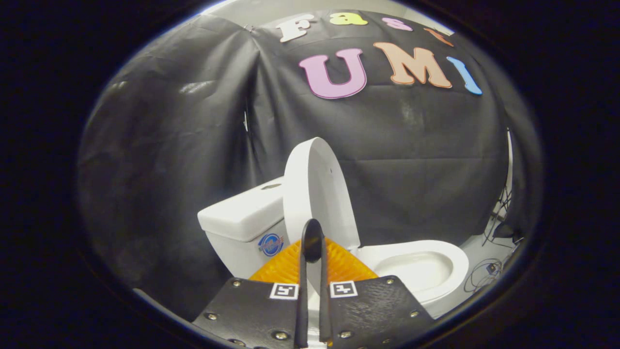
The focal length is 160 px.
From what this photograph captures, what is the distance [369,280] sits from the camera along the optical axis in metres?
0.067

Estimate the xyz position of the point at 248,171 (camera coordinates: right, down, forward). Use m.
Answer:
(-0.248, -0.039, 0.567)

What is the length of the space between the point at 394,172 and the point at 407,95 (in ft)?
1.376

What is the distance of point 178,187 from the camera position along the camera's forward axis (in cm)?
37.6

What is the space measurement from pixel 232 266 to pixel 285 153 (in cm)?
59.4

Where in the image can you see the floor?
(479,252)

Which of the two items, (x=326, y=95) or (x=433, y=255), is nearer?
(x=433, y=255)

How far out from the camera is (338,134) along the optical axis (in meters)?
0.668

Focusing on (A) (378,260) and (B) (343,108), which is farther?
(B) (343,108)

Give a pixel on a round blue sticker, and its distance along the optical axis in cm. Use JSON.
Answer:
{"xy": [270, 244], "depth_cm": 20.0}

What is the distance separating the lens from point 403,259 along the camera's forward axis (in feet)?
1.317

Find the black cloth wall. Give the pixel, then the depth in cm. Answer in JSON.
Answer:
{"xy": [426, 160], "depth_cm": 56.9}

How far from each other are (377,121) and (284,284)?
705 mm

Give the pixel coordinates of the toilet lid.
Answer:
(317, 194)

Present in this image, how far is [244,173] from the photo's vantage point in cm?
55.8

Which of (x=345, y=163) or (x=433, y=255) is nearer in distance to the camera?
(x=433, y=255)

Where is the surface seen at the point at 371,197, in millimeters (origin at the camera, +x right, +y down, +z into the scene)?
(263, 88, 689)

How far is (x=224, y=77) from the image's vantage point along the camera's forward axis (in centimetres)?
45.4

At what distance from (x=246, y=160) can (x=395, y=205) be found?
683 millimetres

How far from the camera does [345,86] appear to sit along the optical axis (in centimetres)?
59.8

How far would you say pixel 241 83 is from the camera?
20.19 inches
